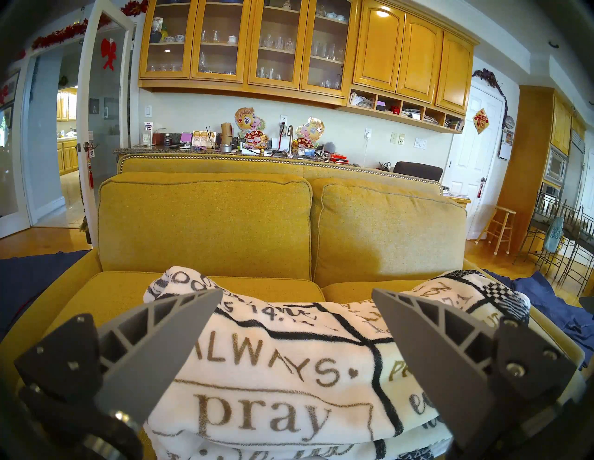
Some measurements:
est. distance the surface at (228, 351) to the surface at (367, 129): 2490 mm
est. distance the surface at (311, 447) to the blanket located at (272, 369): 77 mm
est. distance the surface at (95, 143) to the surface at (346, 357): 2205 mm
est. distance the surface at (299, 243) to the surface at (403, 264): 346 mm
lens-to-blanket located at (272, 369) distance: 195 mm
